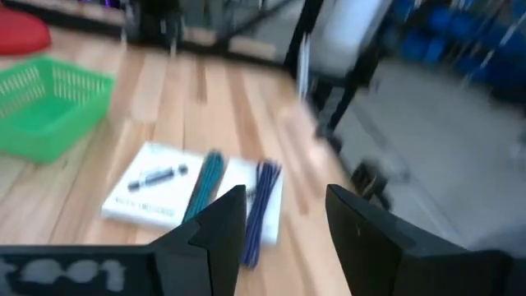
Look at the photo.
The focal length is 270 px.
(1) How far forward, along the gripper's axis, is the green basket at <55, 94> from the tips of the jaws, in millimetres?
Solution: Approximately 305 mm.
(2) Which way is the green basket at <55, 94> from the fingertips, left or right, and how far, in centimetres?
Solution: It's 32.8 cm left.
